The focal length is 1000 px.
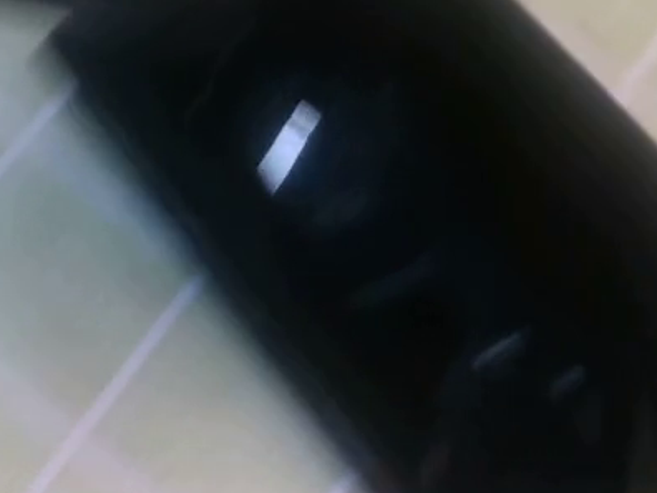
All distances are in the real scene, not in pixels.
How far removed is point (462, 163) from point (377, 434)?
5.7 cm

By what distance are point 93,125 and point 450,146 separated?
3.03 inches

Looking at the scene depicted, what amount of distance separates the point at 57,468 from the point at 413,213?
88 millimetres

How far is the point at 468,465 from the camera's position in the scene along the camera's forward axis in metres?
0.19

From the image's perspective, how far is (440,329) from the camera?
198mm

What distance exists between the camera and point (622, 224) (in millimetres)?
201

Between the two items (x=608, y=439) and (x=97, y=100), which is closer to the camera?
(x=608, y=439)

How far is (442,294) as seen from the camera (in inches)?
7.85

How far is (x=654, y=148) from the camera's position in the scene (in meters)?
0.20

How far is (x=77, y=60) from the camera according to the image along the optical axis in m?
0.22

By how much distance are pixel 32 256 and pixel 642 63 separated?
0.13 meters

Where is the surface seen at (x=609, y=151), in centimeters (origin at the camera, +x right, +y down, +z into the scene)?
(5.7, -1.9, 20.4)

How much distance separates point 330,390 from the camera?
20.0 cm

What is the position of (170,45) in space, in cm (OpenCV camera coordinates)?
(-3.3, -4.2, 21.0)

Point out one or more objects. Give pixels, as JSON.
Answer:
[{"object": "glasses", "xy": [324, 173]}]

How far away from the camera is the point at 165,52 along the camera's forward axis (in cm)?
21.0
